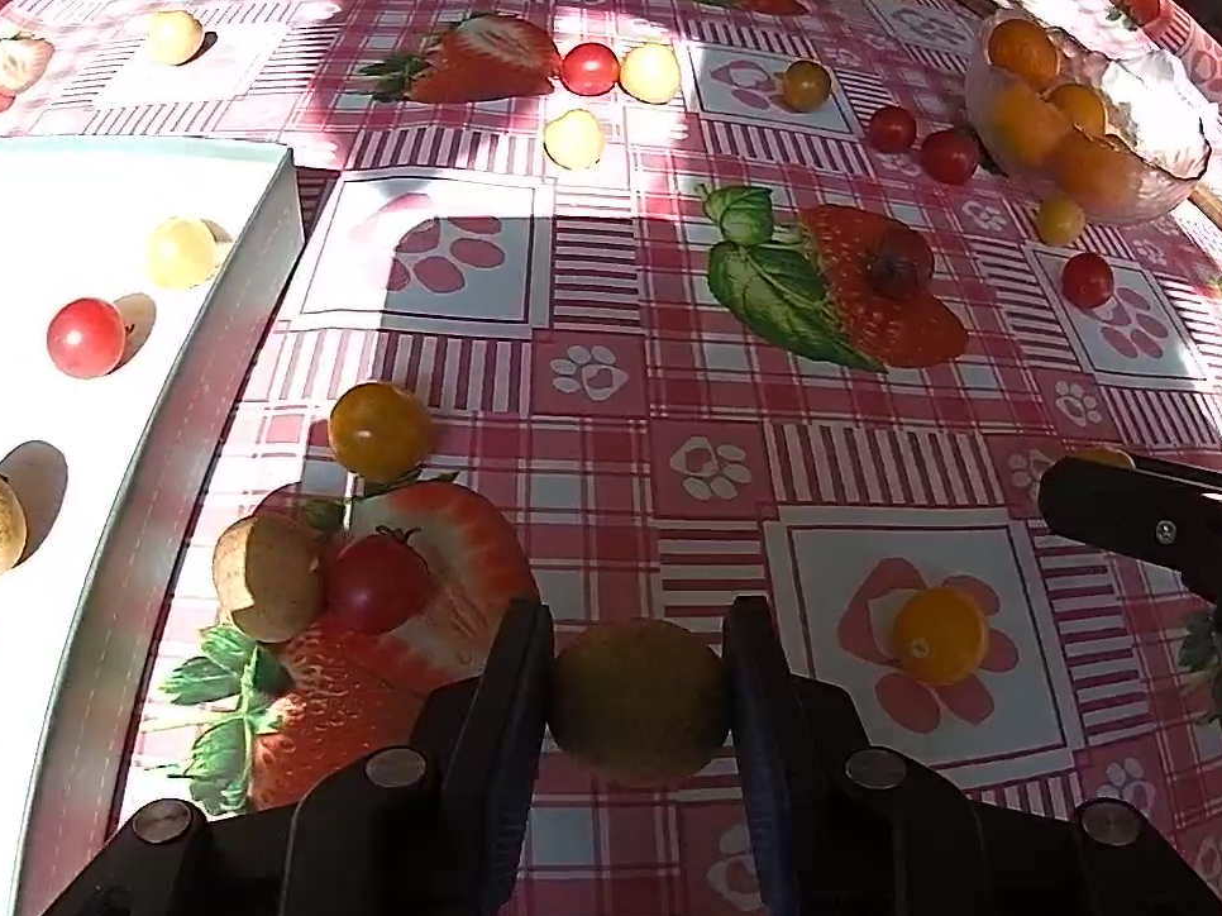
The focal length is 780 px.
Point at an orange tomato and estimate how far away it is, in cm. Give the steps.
Position in the image: (377, 425)
Opposite edges: (342, 395), (416, 469)
Size in pixels = √((416 - 342)² + (469 - 395)²) = 105 px
Actual size ≈ 2.3 cm
Distance = focal length × actual size / size in pixels = 780 × 2.3 / 105 = 17.1 cm
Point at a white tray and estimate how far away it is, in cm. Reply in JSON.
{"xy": [173, 440], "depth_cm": 14.2}
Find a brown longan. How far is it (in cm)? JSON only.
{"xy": [641, 714], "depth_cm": 10.2}
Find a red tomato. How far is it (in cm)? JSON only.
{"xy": [377, 582], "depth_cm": 14.2}
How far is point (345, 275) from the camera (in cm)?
20.7
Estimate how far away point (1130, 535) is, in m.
0.139
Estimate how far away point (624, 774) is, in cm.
10.6
